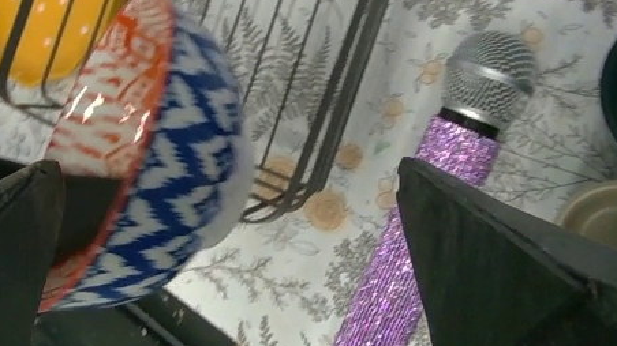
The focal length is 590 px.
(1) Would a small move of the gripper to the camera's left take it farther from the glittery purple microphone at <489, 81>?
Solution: Yes
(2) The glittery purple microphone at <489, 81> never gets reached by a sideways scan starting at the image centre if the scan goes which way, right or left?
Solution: Left
